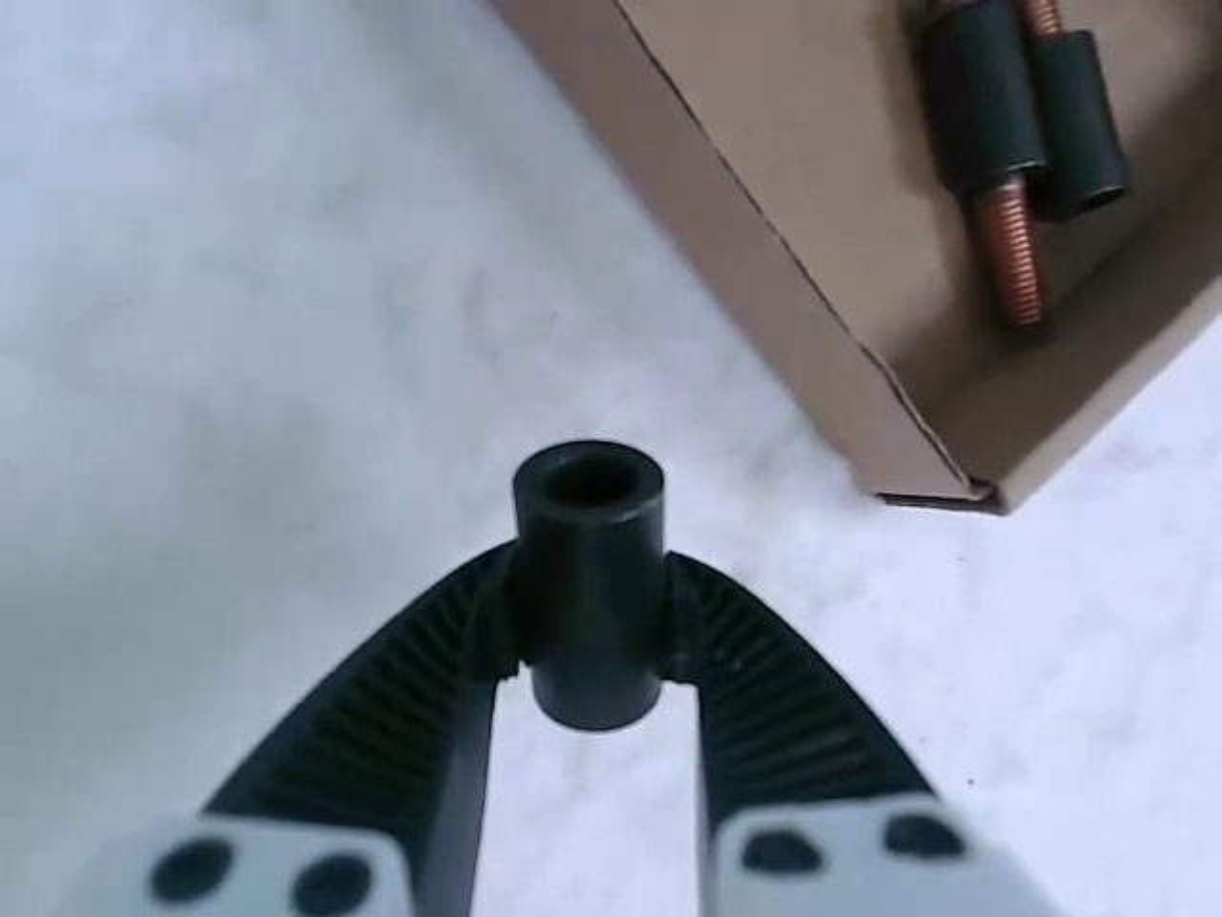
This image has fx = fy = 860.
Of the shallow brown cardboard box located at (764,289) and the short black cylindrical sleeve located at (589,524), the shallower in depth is the short black cylindrical sleeve.
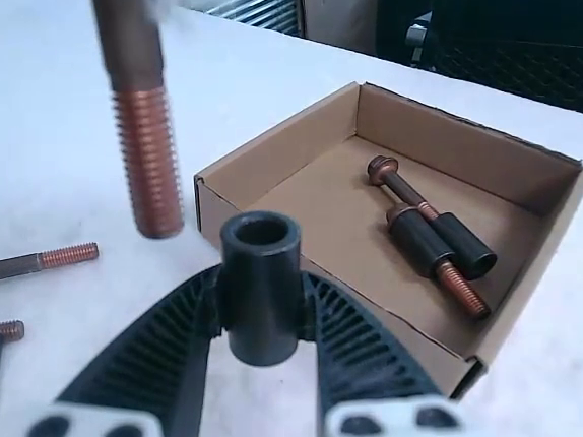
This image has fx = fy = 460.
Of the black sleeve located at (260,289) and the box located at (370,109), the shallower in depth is the black sleeve.
